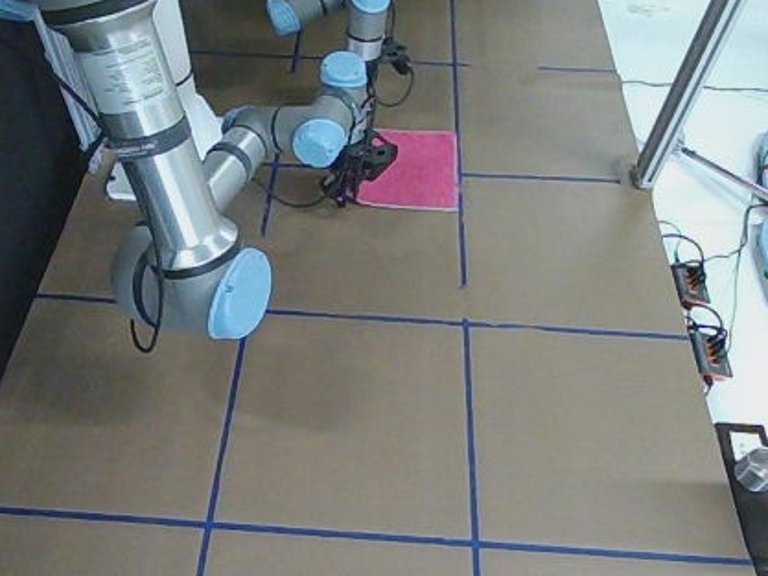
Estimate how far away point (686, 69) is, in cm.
123.1
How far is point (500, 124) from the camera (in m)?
1.565
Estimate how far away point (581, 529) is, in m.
1.019
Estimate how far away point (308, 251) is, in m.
1.337
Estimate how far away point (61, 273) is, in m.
1.298
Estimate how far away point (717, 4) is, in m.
1.120
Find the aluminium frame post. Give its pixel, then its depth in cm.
(708, 65), 118.9 cm
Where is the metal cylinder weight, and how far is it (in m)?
(757, 470), 1.080 m
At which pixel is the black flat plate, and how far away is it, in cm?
(767, 518), 106.6 cm
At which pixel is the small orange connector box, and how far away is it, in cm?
(689, 276), 137.9 cm
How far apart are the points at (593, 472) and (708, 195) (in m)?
0.867
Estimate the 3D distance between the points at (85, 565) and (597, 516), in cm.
76.7
